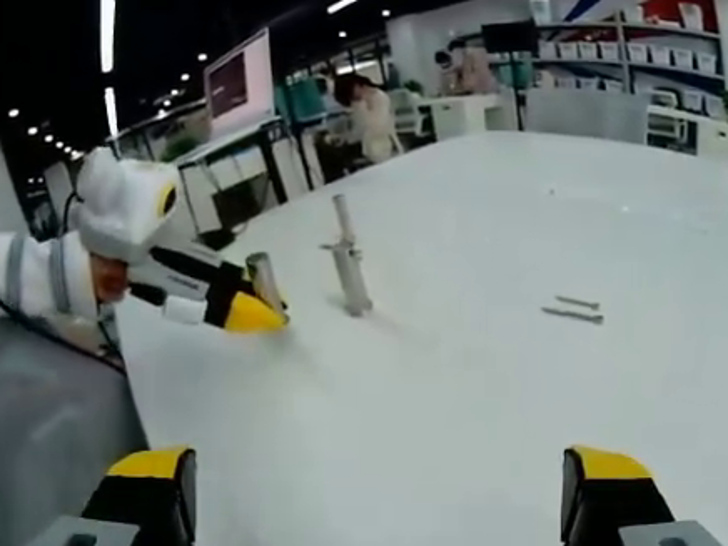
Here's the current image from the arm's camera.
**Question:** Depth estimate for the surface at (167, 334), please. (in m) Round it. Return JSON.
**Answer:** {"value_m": 0.36}

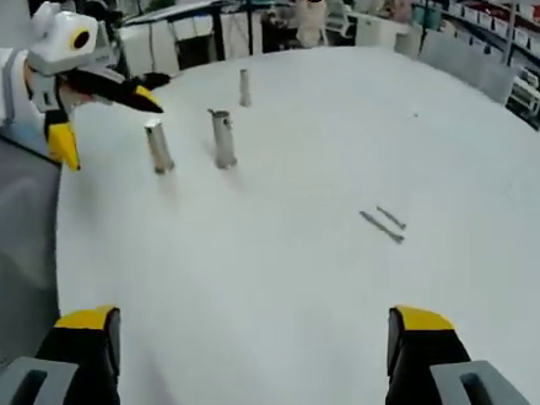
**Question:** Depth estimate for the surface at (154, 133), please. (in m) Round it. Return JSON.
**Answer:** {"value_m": 0.25}

